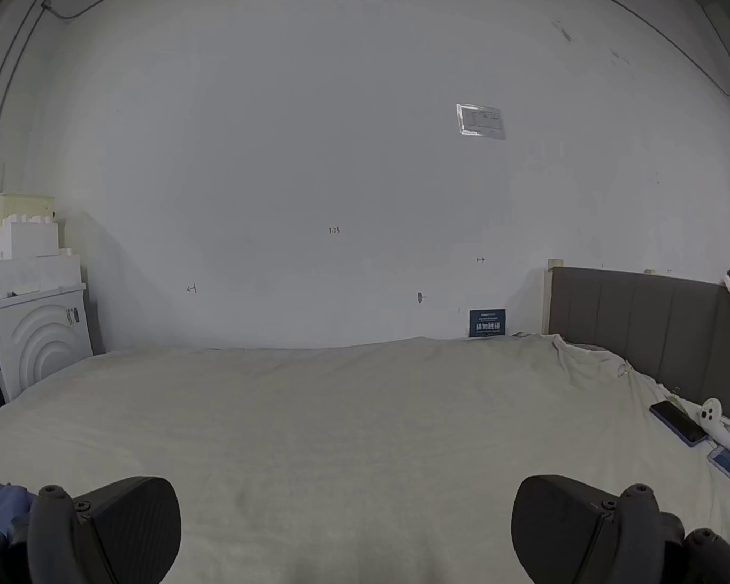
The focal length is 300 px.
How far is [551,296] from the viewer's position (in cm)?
116.2

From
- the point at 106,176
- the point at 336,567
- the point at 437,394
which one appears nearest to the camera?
the point at 336,567

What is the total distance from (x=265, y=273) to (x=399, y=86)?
1009mm

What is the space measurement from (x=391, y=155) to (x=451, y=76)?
52.4cm

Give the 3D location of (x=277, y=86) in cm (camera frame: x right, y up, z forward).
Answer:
(-36.5, 92.6, 112.8)

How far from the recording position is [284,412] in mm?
607

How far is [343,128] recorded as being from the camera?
1.17 metres

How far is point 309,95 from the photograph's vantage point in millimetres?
1142

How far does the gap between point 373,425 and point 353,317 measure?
0.70 meters

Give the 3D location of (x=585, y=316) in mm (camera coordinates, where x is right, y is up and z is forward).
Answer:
(803, -65, 921)

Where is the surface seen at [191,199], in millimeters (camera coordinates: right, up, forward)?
(-750, 427, 1159)

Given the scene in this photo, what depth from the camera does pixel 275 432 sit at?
522 mm

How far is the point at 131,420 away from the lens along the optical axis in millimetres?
509

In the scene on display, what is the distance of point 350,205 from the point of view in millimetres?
1199

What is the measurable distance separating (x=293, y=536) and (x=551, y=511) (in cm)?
35.6

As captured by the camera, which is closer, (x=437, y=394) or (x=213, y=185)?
(x=437, y=394)

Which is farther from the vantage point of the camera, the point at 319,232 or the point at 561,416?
the point at 319,232

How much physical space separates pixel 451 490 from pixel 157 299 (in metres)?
1.39

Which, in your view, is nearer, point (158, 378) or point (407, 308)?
point (158, 378)

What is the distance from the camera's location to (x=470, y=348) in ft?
3.44

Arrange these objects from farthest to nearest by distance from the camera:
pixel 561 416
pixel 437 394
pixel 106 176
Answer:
pixel 106 176
pixel 437 394
pixel 561 416

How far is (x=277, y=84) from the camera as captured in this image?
1127 mm

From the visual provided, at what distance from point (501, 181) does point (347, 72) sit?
2.712 ft
